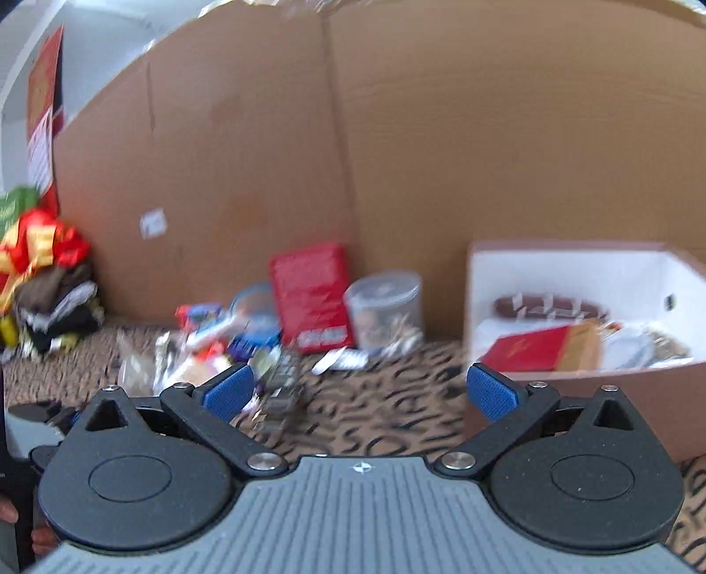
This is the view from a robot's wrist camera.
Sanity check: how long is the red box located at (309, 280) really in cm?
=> 13.7 cm
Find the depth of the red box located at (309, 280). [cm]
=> 43.2 cm
